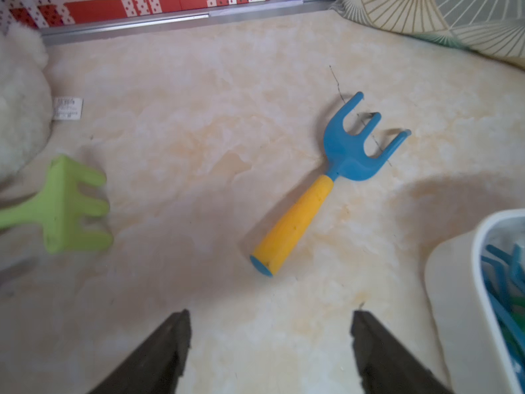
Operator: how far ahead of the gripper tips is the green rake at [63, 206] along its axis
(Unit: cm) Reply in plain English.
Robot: The axial distance from the jaws to the green rake at [63, 206] is 8.7cm.
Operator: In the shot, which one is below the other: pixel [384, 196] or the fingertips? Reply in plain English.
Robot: The fingertips appear below pixel [384, 196] in the shot.
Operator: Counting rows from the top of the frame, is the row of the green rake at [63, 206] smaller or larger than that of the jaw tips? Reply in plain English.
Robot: The row number is smaller for the green rake at [63, 206].
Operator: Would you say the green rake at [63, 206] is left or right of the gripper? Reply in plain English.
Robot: For alignment with the green rake at [63, 206], the direction of travel is left.
